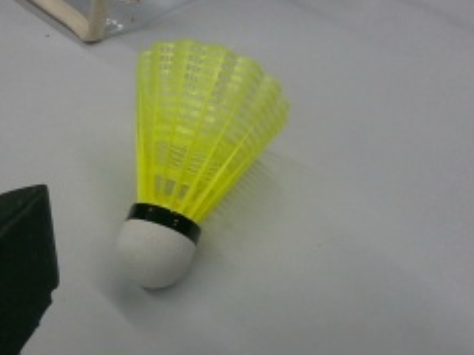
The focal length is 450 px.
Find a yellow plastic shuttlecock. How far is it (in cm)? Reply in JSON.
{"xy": [210, 101], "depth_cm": 15.4}
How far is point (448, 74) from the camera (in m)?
0.25
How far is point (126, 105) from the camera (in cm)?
22.1
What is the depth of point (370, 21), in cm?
28.6
